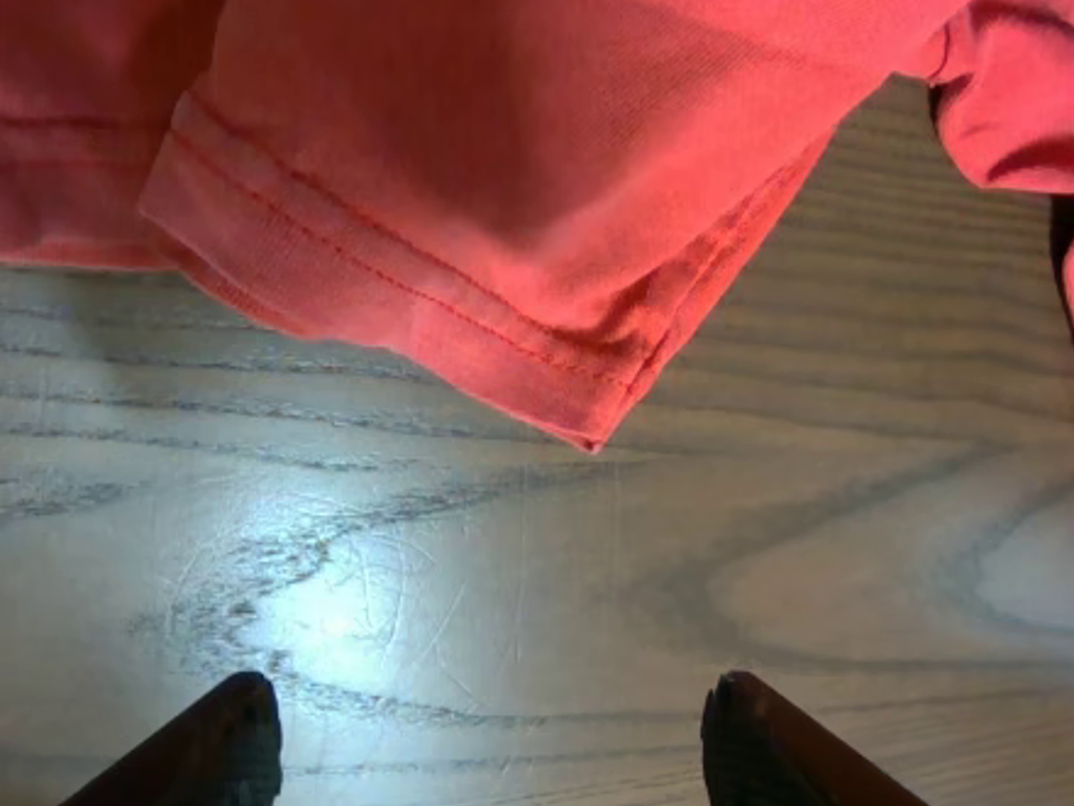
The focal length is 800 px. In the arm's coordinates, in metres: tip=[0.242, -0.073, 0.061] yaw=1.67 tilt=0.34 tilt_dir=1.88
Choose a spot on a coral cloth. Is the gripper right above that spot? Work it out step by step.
Coral cloth: at (467, 177)
Spot straight below the gripper: (370, 467)
Gap right in the picture ≈ 0.013 m
Gap up in the picture ≈ 0.058 m
Picture right, in the arm's axes = (cos(yaw), sin(yaw)) = (cos(1.67), sin(1.67)) = (-0.099, 0.995)
Picture up, in the arm's axes = (-sin(yaw), cos(yaw)) = (-0.995, -0.099)
Move = gap right × picture right + gap up × picture up = 0.013 × (-0.099, 0.995) + 0.058 × (-0.995, -0.099) = (-0.059, 0.007) m
Target = tip + move = (0.242, -0.073) + (-0.059, 0.007) = (0.183, -0.066) m
Length of the move = √((-0.059)² + 0.007²) = 0.059 m
Lined up (within 0.02 m)? 0.059 ≥ 0.02, so no
